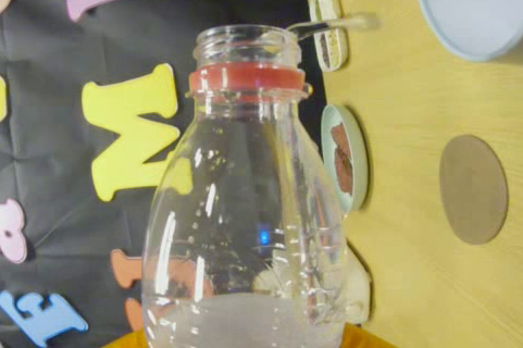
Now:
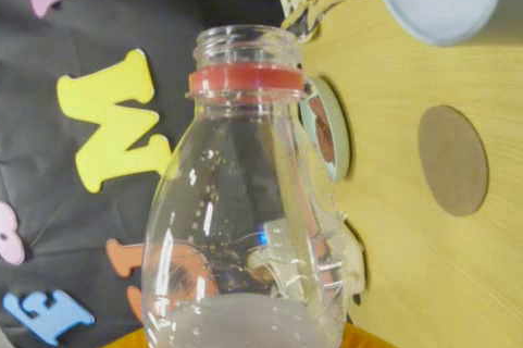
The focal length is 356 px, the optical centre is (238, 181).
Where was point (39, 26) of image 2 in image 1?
[72, 30]
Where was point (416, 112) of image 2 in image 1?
[440, 142]
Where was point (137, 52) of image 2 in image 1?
[165, 67]
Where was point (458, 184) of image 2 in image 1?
[476, 212]
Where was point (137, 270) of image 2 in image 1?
[138, 281]
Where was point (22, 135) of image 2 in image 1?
[41, 136]
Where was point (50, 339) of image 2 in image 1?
[40, 341]
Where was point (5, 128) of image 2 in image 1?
[25, 127]
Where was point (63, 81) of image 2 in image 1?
[89, 87]
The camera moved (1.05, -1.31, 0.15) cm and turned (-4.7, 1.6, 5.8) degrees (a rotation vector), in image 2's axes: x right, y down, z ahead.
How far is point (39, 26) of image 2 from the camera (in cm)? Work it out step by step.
In image 1: (72, 30)
Lens distortion: too large to triangulate
Estimated depth ≈ 79.9 cm
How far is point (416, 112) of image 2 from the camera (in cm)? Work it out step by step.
In image 1: (440, 142)
Lens distortion: too large to triangulate
Estimated depth ≈ 28.2 cm
